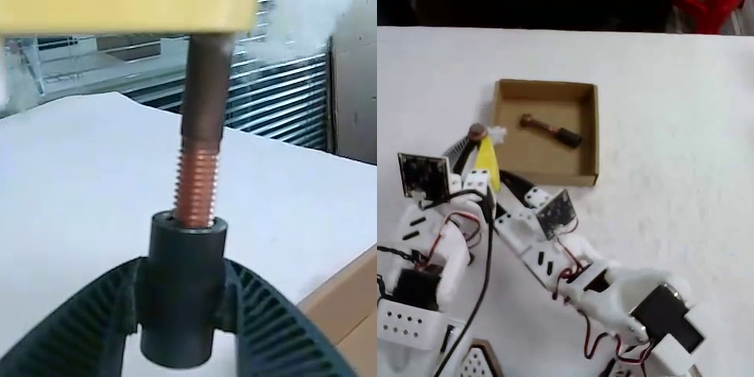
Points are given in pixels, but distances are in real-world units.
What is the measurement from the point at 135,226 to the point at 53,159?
165mm

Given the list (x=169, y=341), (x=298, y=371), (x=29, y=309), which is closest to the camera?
(x=298, y=371)

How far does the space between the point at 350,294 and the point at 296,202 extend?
0.153m

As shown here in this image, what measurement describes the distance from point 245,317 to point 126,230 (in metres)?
0.252

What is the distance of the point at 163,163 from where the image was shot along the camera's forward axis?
469 millimetres

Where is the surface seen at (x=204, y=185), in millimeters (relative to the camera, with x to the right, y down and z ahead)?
(4, -1, 116)

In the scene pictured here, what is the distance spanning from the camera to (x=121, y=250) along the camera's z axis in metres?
0.328

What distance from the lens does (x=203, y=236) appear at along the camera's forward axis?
0.116 m

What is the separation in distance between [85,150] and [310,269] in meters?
0.283

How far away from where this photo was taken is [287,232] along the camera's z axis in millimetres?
349

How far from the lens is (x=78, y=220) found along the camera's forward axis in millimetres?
364

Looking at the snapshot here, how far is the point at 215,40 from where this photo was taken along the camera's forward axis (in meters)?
0.106

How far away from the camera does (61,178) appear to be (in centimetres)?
43.4

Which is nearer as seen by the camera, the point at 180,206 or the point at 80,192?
the point at 180,206

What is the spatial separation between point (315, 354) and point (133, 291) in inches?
1.83

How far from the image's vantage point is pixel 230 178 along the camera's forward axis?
0.435 m

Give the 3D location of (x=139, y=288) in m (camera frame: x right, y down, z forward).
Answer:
(-0.013, 0.026, 0.123)

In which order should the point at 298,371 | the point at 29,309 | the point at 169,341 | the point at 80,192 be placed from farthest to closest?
1. the point at 80,192
2. the point at 29,309
3. the point at 169,341
4. the point at 298,371

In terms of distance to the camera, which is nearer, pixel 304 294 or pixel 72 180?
pixel 304 294

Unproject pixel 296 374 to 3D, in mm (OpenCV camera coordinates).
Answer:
(20, 34, 88)

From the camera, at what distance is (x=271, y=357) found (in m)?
0.093

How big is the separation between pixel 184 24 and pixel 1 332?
22.6 centimetres
